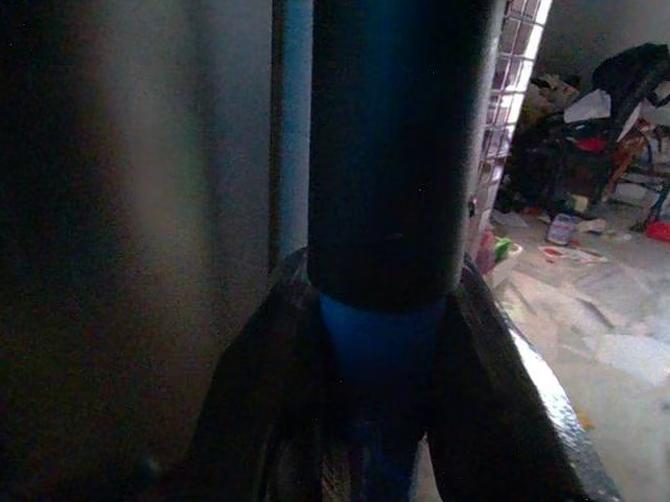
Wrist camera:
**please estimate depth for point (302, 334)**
Approx. 6.3cm.

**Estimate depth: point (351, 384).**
Approx. 7.0cm.

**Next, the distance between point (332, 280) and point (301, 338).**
Approx. 1.0cm.

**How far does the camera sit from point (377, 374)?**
Approx. 6.9cm.

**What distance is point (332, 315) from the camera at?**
Approx. 6.6cm.

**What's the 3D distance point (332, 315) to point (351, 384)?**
Approx. 1.3cm.

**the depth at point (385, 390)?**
Approx. 7.1cm.

